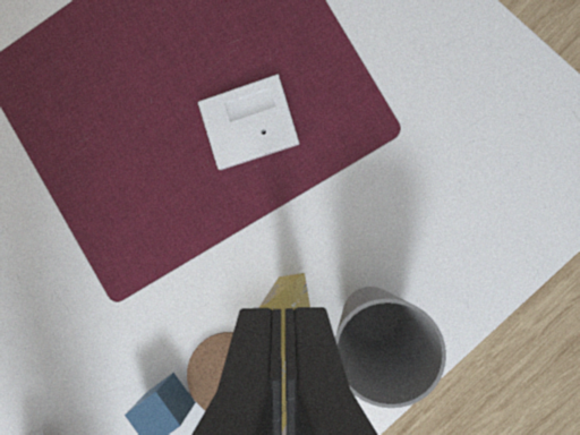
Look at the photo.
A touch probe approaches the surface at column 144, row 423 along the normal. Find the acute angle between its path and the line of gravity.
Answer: roughly 0 deg
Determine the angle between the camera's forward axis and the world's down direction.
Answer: roughly 6 deg
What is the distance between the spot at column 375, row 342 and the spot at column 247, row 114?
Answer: roughly 27.0 centimetres
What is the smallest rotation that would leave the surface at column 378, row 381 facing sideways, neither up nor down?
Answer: roughly 8 deg
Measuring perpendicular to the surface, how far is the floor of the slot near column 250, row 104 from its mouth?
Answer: roughly 0.4 centimetres
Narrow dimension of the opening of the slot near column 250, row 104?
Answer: roughly 2.1 centimetres
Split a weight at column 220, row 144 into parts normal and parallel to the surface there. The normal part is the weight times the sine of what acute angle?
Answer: roughly 90 deg
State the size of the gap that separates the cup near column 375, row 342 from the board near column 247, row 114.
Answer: roughly 16.1 centimetres
